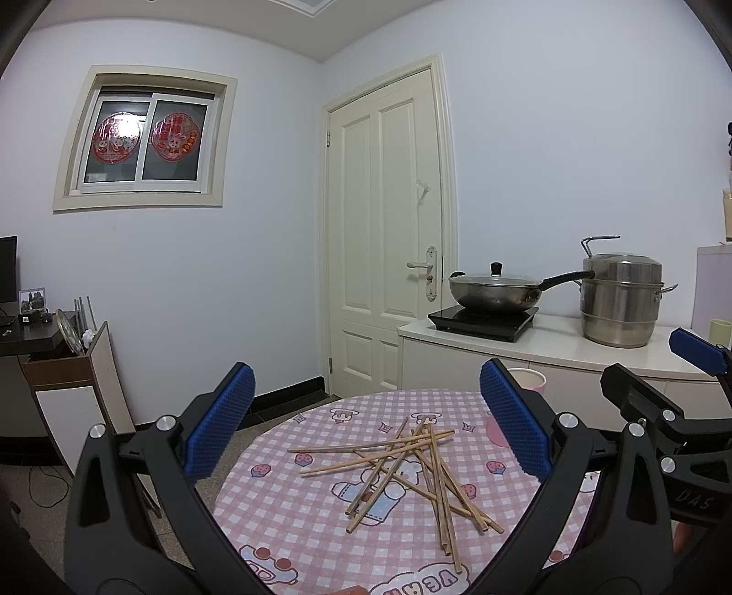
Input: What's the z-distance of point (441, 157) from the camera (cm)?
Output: 119.3 centimeters
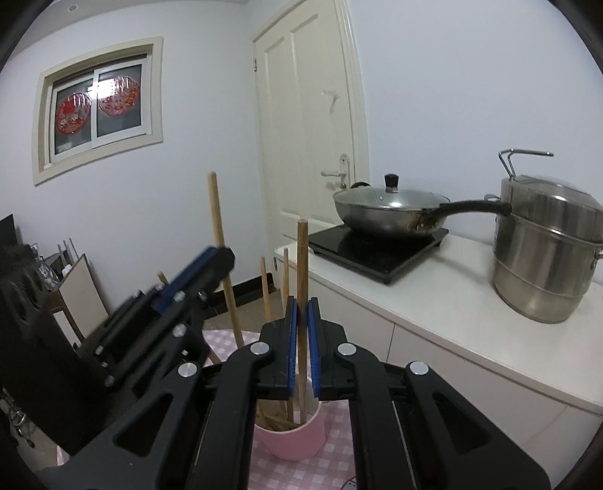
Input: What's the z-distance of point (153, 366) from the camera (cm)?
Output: 7.3 centimeters
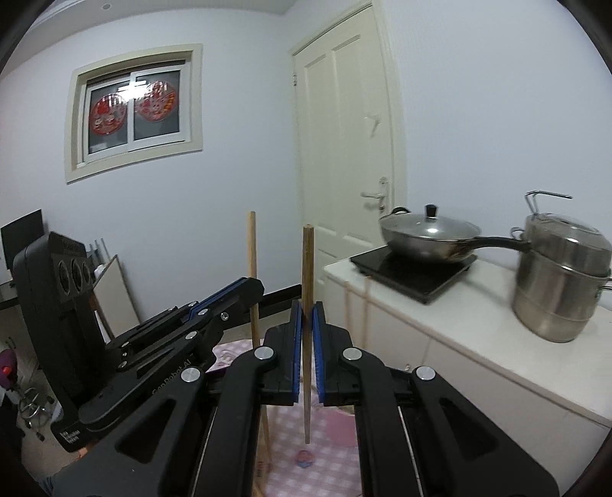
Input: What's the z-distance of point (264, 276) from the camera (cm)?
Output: 182.4 centimeters
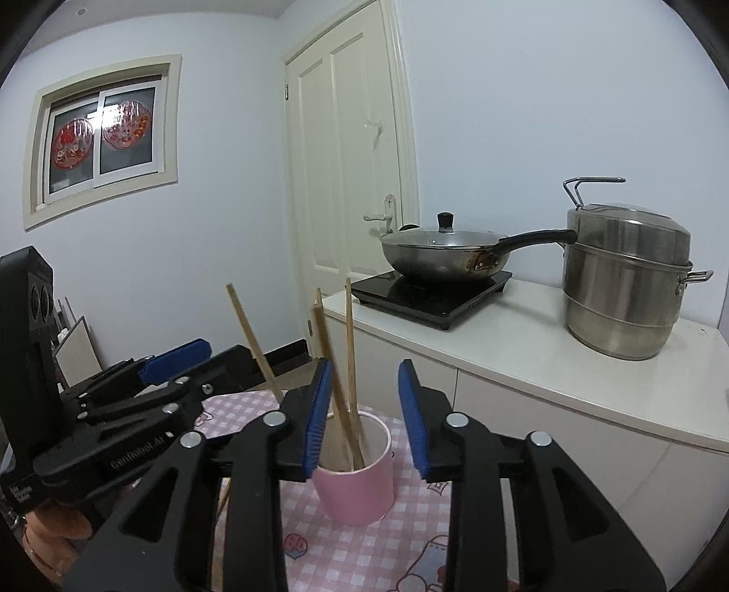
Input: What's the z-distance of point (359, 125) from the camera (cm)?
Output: 104.3 centimeters
